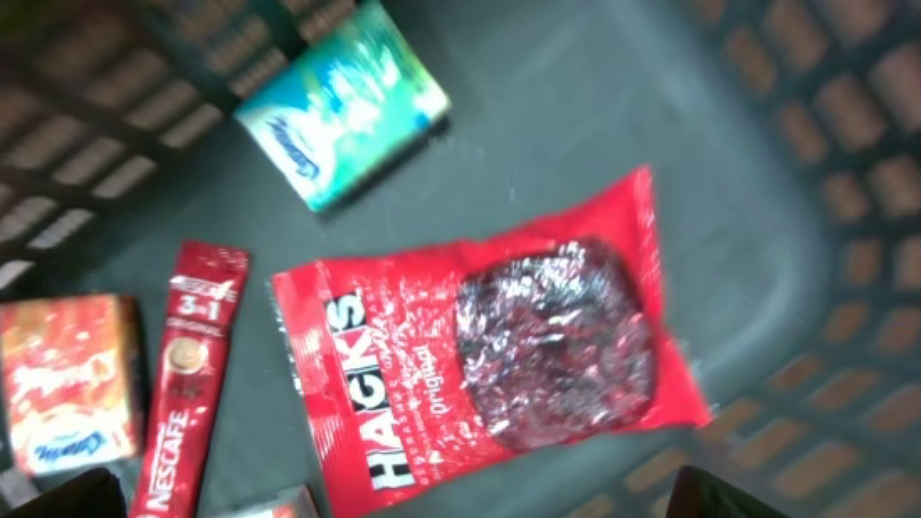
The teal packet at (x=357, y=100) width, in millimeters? 71 mm, roughly.
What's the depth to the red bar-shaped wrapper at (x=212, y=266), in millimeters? Somewhere near 251 mm.
